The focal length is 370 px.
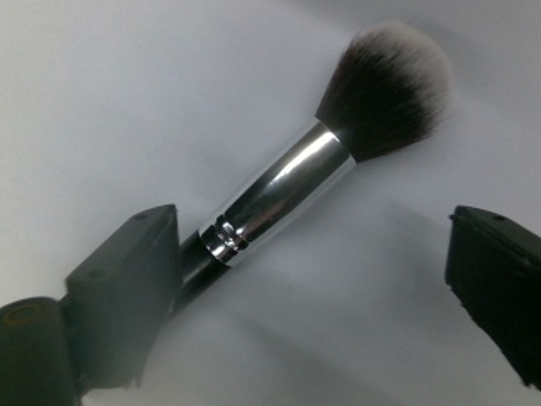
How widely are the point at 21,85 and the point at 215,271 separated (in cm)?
9.8

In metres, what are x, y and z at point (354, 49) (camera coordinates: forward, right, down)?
(0.101, 0.023, -0.042)

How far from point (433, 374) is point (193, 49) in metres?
0.138

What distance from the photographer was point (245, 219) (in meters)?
0.110

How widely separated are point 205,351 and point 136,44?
110 mm

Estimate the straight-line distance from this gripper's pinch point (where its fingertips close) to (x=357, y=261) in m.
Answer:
0.026

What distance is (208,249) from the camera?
113mm

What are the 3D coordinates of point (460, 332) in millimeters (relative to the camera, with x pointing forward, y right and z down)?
(122, 65, 44)

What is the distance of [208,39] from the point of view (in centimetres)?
12.4

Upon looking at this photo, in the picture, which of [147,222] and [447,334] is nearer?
[147,222]

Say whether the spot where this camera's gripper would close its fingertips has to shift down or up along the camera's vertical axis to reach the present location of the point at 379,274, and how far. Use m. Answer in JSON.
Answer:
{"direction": "down", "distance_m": 0.018}

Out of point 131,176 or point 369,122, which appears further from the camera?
point 131,176

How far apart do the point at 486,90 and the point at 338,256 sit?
0.072 meters

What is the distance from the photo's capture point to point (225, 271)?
11.8 cm

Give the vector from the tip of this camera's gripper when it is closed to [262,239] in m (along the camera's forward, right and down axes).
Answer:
(0.002, -0.014, 0.005)

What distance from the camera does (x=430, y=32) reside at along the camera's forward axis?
0.116m

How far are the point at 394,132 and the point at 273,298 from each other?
2.70 inches

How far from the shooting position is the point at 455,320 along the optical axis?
12.2 centimetres

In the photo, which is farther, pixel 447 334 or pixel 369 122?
pixel 447 334

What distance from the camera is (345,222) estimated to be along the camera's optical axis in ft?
0.407

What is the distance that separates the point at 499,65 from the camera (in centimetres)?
11.5

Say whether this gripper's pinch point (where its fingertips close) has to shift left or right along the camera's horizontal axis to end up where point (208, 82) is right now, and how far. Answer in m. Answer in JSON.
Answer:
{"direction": "left", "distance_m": 0.033}

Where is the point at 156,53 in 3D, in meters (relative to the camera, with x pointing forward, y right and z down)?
(0.127, -0.039, -0.051)

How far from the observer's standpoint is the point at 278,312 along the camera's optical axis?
0.129 metres

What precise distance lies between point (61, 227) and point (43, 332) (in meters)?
0.090
